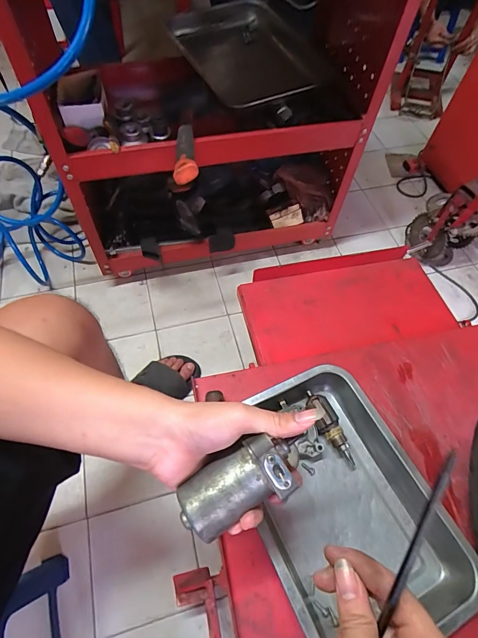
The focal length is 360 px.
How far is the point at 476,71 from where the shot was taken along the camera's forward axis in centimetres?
107.3

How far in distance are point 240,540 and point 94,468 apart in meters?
0.466

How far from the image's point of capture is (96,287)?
1017mm

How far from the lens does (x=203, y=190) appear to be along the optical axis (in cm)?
107.2

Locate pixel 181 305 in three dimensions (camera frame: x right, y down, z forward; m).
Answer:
(-0.162, -0.038, 1.002)

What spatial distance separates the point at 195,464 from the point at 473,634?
0.395m

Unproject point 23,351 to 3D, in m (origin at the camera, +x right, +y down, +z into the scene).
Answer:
(-0.186, 0.028, 0.309)

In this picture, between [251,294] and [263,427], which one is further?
[251,294]

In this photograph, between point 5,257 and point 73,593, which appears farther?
point 5,257

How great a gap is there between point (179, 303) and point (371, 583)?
83.8cm

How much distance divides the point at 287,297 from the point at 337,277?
10.7 cm

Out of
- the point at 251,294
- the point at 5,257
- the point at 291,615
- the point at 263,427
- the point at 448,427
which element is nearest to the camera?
the point at 263,427

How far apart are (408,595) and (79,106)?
2.909 ft

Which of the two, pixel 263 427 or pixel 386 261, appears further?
pixel 386 261

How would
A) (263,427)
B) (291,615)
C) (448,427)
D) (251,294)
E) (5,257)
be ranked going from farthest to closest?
(5,257) → (251,294) → (448,427) → (291,615) → (263,427)

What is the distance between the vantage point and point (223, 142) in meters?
0.726

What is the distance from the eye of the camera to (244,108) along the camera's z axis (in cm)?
76.7

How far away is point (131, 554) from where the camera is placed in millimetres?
698

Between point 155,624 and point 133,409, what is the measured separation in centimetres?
59.9

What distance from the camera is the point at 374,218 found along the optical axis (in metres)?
1.196

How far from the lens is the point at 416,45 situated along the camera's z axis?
4.645ft

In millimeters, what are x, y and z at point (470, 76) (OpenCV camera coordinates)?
(711, -742, 1094)

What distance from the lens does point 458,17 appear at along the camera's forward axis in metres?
1.539
